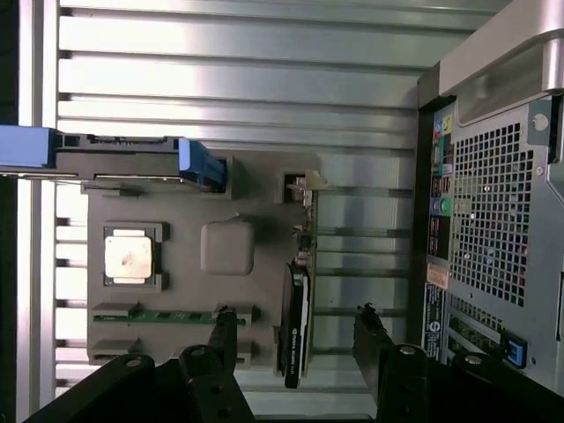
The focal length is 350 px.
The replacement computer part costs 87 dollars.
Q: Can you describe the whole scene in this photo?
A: Several computer parts sit in a grey holder on a ribbed metal surface. Part of a metal computer case with a perforated panel is on the right. Black gripper fingers reach in from the bottom edge.
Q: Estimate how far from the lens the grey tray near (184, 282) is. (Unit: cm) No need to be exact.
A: 33 centimeters
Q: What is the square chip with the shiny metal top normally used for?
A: Processing data in a computer
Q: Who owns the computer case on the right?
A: The photo can't tell me that.
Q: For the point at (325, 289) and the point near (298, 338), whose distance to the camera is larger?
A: The point at (325, 289)
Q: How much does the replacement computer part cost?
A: 87 dollars
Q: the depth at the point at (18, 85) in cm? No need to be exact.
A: 33 centimeters
